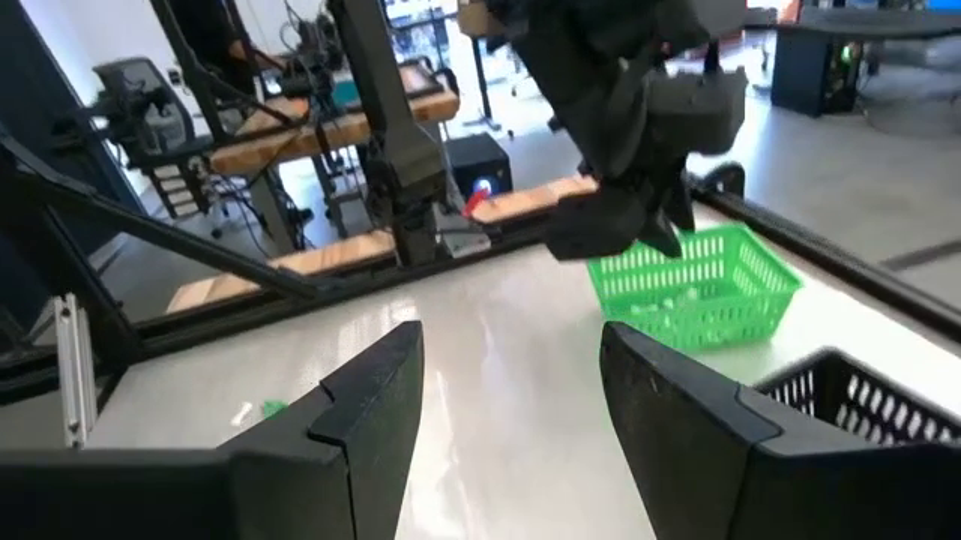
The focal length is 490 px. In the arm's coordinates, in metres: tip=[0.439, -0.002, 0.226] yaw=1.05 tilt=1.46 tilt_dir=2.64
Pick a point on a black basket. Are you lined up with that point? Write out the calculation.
Black basket: pixel (826, 387)
Spot straight below the gripper: below the image
Offset right in the image: about 0.180 m
Offset up in the image: about 0.151 m
Image right, in the arm's axes = (cos(yaw), sin(yaw)) = (cos(1.05), sin(1.05)) = (0.498, 0.867)
Image up, in the arm's axes = (-sin(yaw), cos(yaw)) = (-0.867, 0.498)
Move = offset right * image right + offset up * image up = 0.180 * (0.498, 0.867) + 0.151 * (-0.867, 0.498) = (-0.041, 0.231) m
New position = tip + move = (0.439, -0.002) + (-0.041, 0.231) = (0.398, 0.229) m
Length of the move = sqrt((-0.041)^2 + 0.231^2) = 0.235 m
Lined up (within 0.02 m)? 0.235 >= 0.02, so no
